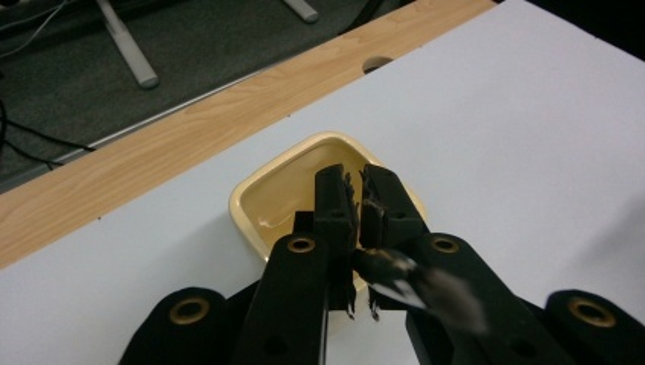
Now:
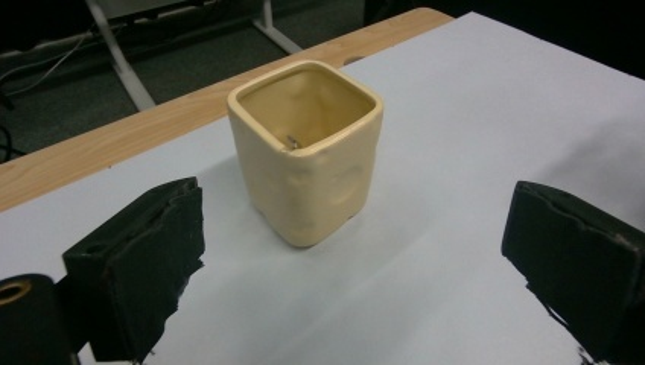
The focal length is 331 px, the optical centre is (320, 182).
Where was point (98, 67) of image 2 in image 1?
[89, 25]
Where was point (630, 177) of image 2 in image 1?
out of view
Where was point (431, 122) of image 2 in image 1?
[464, 158]
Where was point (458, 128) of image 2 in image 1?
[496, 167]
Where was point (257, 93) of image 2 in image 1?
[268, 181]
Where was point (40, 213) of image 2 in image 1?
[24, 282]
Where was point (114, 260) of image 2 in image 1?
on the gripper
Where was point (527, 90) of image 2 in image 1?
[576, 111]
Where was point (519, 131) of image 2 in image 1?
[566, 171]
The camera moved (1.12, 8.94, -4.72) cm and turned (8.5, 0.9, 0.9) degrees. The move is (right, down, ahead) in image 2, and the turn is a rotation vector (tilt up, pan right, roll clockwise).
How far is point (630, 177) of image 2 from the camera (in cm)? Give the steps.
Match in image 1: out of view, so can't triangulate
Estimated depth ≈ 32.5 cm
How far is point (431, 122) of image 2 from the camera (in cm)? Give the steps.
Match in image 1: (464, 158)
Lens distortion: small
Corrected for the turn = (464, 158) rotated by (-8.5, -0.9, -0.9) degrees = (458, 205)
Parallax in y = 205 - 122 = 83 px
Pixels from centre = 205 - 182 = 23 px
Depth = (focal length * move down - pixels from centre * move ahead) / parallax = (331 * 8.94 - 23 * (-4.72)) / 83 = (2959.14 - (-108.56)) / 83 = 3067.7 / 83 = 37.0 cm
